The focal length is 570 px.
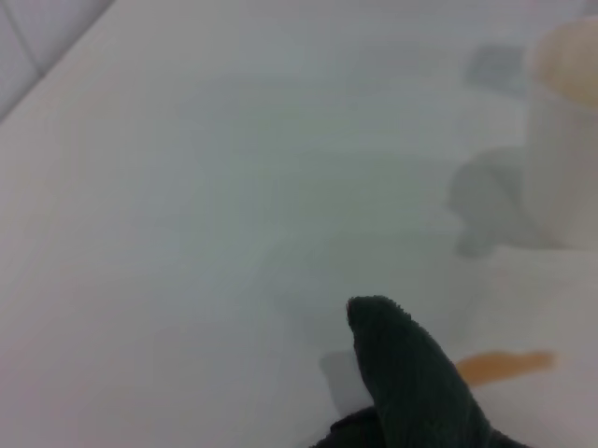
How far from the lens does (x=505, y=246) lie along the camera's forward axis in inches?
10.57

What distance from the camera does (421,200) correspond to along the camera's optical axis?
29.5 cm

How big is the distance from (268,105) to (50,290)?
0.174 meters

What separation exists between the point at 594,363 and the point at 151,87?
1.036 feet

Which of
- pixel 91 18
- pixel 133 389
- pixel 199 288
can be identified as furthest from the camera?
pixel 91 18

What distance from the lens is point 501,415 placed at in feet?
0.705

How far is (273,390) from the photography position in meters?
0.233

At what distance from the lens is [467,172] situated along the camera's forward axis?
30.5 cm

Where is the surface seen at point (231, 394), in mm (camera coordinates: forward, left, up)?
(234, 25, -69)

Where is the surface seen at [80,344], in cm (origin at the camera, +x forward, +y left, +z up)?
(25.9, 9.6, -5.4)

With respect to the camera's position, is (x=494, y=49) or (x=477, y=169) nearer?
(x=477, y=169)

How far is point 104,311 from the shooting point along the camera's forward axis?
27.0 centimetres

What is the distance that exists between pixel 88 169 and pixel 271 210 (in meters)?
0.122

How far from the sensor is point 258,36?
429 millimetres

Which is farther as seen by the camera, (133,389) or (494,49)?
(494,49)

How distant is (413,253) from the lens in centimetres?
27.2

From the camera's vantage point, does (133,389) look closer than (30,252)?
Yes

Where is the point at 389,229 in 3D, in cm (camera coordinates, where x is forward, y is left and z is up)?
(28.4, -4.8, -0.1)

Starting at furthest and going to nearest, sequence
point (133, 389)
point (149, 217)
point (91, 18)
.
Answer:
point (91, 18)
point (149, 217)
point (133, 389)

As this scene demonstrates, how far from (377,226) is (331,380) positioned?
0.087m

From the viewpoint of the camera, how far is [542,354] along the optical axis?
23.0cm

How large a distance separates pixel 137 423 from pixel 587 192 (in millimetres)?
205

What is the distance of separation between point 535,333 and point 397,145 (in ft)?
0.441
